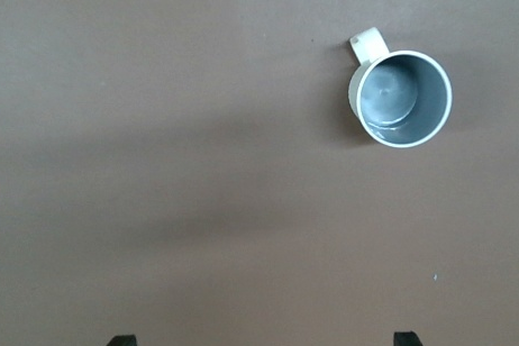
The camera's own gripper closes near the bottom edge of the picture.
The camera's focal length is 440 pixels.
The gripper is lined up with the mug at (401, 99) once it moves 4.8 inches to the right and 4.4 inches up.
